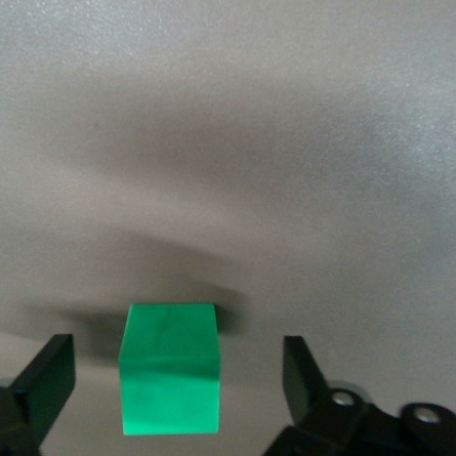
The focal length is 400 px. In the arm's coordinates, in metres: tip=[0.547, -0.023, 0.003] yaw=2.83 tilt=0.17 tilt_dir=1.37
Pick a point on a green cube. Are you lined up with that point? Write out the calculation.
Green cube: pixel (170, 363)
Going straight down, the gripper lands at: (179, 364)
Error right in the picture ≈ -0.001 m
Error up in the picture ≈ 0.021 m
Picture right, in the arm's axes = (cos(yaw), sin(yaw)) = (cos(2.83), sin(2.83)) = (-0.952, 0.307)
Picture up, in the arm's axes = (-sin(yaw), cos(yaw)) = (-0.307, -0.952)
Move = error right × picture right + error up × picture up = -0.001 × (-0.952, 0.307) + 0.021 × (-0.307, -0.952) = (-0.005, -0.020) m
New position = tip + move = (0.547, -0.023) + (-0.005, -0.020) = (0.542, -0.043) m
Distance to move = √((-0.005)² + (-0.020)²) = 0.021 m
Lined up (within 0.02 m)? 0.021 ≥ 0.02, so no
